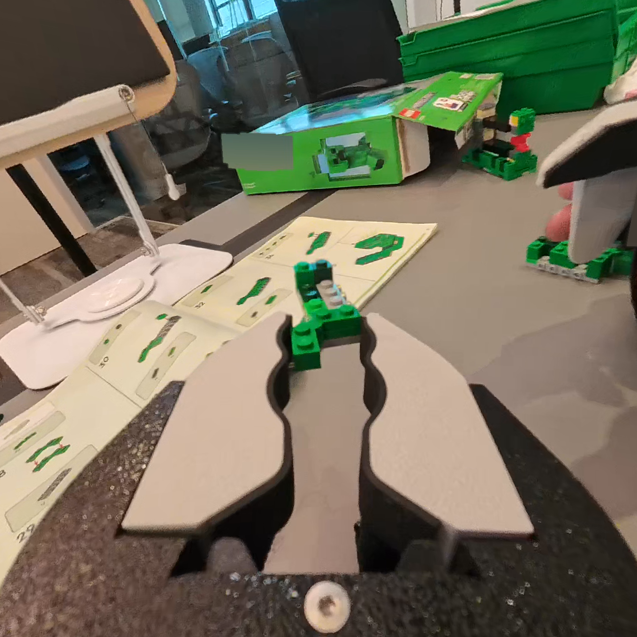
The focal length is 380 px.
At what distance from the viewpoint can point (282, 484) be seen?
0.07 metres

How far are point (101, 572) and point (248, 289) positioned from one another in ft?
1.01

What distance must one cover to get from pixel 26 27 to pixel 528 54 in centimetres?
55.9

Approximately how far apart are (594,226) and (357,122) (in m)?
0.36

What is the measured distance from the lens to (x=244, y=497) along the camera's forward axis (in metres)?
0.07

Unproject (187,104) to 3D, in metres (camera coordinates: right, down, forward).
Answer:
(-1.020, -1.635, 3.075)

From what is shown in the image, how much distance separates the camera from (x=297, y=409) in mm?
223

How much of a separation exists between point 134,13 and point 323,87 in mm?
1037

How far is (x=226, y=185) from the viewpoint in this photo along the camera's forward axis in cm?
329.9

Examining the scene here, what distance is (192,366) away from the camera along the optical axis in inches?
9.71

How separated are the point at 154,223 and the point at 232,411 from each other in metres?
3.41

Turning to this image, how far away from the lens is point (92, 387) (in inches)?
11.17

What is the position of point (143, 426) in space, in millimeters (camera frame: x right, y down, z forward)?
(-38, 24, 80)

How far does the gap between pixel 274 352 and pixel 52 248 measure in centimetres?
394.5

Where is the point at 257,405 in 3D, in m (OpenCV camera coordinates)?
(-0.014, 0.021, 0.086)

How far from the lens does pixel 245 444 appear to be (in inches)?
2.99

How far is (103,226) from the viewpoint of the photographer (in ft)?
11.62

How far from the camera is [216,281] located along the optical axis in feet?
1.26
